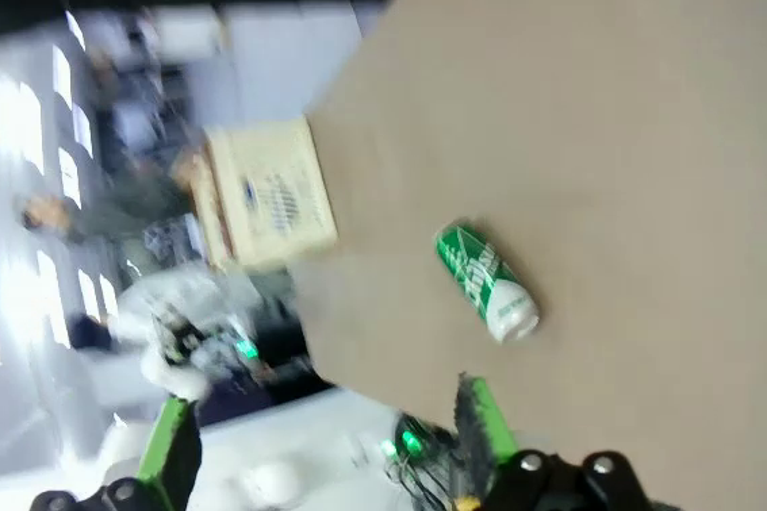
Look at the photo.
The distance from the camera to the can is 463 millimeters.
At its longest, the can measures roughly 140 millimeters.
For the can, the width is 51 millimeters.
